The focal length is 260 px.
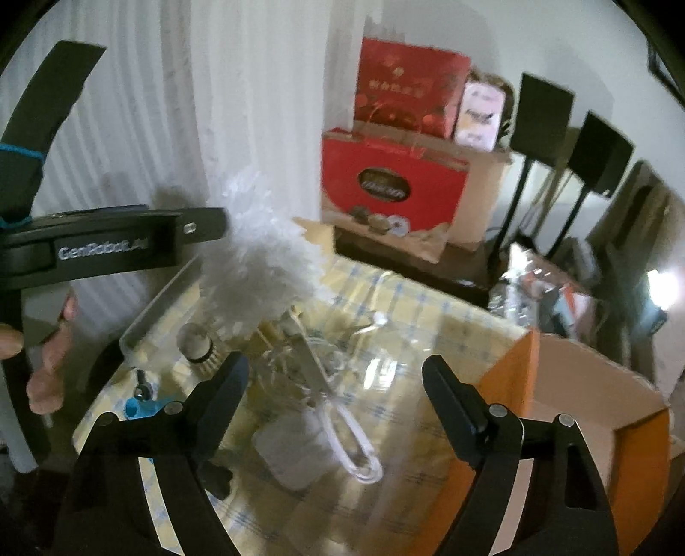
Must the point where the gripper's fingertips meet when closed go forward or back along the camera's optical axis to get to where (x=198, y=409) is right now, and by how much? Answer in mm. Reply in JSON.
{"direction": "back", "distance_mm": 63}

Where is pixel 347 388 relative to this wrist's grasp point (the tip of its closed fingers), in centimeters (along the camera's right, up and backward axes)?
(0.9, -5.6, -9.1)

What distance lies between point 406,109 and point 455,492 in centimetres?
60.7

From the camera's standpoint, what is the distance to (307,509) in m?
0.15

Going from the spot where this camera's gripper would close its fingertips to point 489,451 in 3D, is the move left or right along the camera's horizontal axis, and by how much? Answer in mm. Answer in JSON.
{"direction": "right", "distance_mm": 40}

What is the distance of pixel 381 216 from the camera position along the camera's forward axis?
22.57 inches

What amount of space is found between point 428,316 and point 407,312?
2.4 centimetres

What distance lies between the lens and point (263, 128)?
313 millimetres

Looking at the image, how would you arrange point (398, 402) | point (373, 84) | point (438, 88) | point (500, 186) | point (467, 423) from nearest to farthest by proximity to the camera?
point (467, 423) → point (398, 402) → point (438, 88) → point (373, 84) → point (500, 186)

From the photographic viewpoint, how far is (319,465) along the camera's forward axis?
17.2 centimetres

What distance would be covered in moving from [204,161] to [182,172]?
0.149 feet

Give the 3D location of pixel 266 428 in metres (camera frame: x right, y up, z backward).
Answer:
(-0.055, -0.114, -0.179)

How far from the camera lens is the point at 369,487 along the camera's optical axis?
160 mm

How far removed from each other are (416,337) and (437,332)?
0.03 metres

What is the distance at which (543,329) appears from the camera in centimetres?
43.8

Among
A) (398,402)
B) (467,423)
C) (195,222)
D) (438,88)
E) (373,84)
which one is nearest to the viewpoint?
(467,423)

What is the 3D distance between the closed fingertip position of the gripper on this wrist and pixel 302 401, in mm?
102

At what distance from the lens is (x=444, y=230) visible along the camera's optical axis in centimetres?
52.0

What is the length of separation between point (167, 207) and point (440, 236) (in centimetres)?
52.3

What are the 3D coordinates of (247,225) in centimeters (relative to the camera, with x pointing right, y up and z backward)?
(-6.5, 4.3, -18.4)

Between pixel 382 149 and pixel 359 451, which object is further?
pixel 382 149

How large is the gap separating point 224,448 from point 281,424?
57 millimetres

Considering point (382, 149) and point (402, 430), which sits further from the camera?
point (382, 149)

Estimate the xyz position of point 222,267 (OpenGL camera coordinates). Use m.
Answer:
(-0.080, 0.012, -0.173)

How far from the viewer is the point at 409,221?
548mm

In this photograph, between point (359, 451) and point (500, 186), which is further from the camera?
point (500, 186)

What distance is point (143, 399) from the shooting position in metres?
0.19
